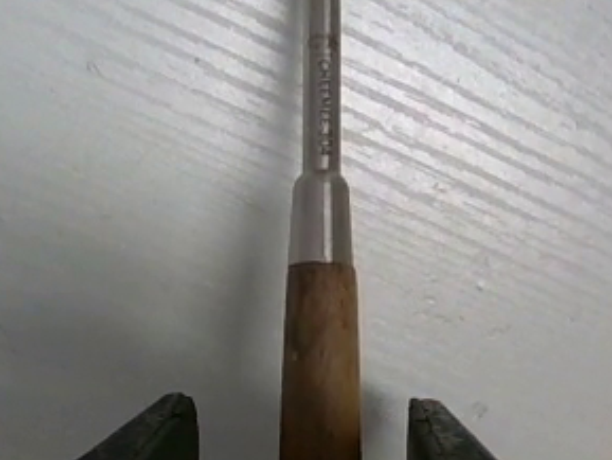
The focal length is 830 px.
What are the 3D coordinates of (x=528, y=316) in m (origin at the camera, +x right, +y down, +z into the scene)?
(0.045, 0.018, 0.165)

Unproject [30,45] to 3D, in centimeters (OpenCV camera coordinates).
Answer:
(-4.8, -3.2, 15.2)

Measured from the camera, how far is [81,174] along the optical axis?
0.505ft

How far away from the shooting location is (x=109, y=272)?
0.510 ft

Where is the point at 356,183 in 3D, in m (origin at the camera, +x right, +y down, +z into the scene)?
(0.010, -0.008, 0.160)

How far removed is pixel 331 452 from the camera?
0.386ft

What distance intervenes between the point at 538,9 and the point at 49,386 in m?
0.12

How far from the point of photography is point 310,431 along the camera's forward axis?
0.389ft

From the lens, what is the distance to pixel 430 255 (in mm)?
162

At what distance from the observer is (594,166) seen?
0.17 meters

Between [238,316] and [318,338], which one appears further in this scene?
[238,316]

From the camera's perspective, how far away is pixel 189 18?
0.15 metres

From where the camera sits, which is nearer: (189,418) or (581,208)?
(189,418)

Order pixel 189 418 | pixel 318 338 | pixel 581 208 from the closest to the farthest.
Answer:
pixel 318 338 → pixel 189 418 → pixel 581 208

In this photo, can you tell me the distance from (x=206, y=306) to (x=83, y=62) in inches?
1.92

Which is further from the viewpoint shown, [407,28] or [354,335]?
[407,28]

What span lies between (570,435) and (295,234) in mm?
79

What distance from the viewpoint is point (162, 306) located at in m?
0.16

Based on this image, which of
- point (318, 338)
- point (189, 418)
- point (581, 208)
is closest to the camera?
point (318, 338)

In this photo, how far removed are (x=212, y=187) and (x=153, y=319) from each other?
0.03 m

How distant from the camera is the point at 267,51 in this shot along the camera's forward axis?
6.17 inches

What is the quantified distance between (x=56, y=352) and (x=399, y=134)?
3.01 inches

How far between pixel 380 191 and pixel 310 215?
1.25 inches
